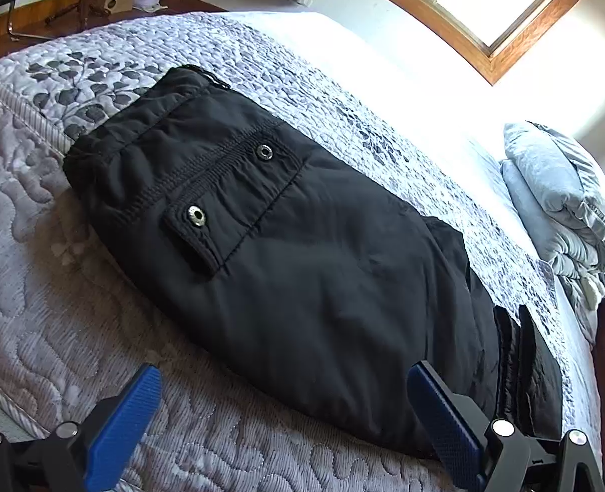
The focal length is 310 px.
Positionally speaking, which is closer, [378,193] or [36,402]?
[36,402]

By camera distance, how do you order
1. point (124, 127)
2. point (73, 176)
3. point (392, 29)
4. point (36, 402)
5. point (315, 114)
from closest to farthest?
1. point (36, 402)
2. point (73, 176)
3. point (124, 127)
4. point (315, 114)
5. point (392, 29)

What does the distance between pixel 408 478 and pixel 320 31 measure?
1.250m

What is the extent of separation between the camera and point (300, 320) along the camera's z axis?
0.532 ft

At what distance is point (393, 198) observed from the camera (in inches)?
11.29

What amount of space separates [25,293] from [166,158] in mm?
113

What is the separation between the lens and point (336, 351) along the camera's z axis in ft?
0.546

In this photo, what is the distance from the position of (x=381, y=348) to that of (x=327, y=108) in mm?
420

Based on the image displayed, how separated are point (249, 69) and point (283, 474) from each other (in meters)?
0.509

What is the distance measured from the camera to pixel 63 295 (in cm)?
13.0

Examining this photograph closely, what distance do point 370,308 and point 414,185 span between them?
377 millimetres

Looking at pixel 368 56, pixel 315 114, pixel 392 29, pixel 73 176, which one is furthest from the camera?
pixel 392 29

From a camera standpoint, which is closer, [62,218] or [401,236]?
[62,218]

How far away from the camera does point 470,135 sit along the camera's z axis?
1.313 m

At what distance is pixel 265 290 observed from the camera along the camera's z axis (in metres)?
0.159

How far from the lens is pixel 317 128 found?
0.407 metres

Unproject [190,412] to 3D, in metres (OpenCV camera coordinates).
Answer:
(-0.059, 0.087, 0.136)

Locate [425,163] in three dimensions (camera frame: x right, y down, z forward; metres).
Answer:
(0.287, -0.197, 0.658)

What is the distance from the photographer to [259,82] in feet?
1.370

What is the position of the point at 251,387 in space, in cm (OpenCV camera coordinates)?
(-3.0, 8.2, 16.4)

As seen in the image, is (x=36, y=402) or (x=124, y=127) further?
(x=124, y=127)

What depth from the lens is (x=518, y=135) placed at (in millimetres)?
1161

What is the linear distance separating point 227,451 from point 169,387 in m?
0.046
